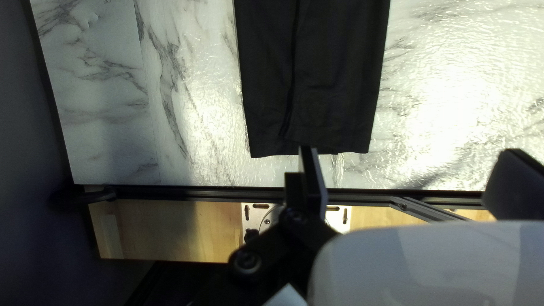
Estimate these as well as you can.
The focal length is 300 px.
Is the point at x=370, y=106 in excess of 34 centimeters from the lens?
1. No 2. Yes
2. Yes
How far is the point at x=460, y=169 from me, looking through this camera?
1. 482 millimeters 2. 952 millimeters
1. 482 millimeters
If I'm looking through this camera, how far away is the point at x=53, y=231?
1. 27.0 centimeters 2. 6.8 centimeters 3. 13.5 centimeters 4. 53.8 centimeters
4. 53.8 centimeters
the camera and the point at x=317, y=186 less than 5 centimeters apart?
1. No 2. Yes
1. No
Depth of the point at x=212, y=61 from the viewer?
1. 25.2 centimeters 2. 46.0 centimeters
2. 46.0 centimeters
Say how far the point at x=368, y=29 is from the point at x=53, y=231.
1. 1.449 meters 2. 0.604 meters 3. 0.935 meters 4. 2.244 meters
2. 0.604 meters
